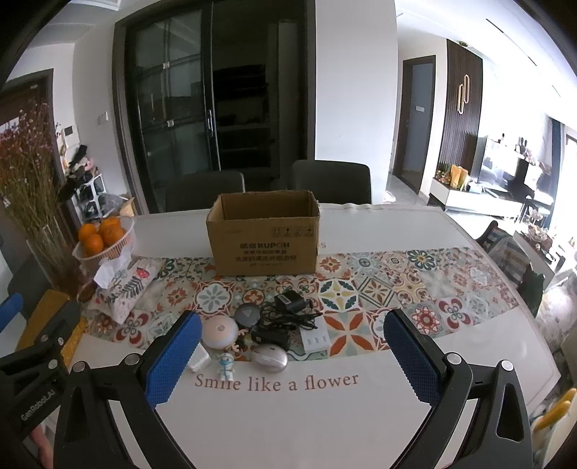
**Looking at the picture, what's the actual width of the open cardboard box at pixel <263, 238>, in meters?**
0.224m

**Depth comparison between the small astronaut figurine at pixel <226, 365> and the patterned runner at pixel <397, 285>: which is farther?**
The patterned runner

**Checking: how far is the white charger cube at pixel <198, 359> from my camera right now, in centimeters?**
31.5cm

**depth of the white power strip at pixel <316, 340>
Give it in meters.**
0.364m

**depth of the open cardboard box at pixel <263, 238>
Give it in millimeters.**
441mm

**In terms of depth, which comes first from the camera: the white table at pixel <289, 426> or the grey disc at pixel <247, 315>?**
The white table

